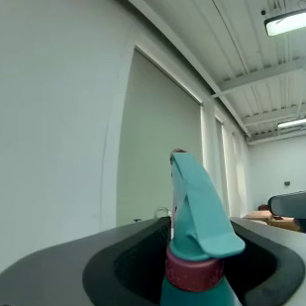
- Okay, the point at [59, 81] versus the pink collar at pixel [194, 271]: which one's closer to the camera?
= pink collar at pixel [194, 271]
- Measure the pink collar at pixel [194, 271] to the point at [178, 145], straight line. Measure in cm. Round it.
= 176
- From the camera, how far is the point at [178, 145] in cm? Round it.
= 179
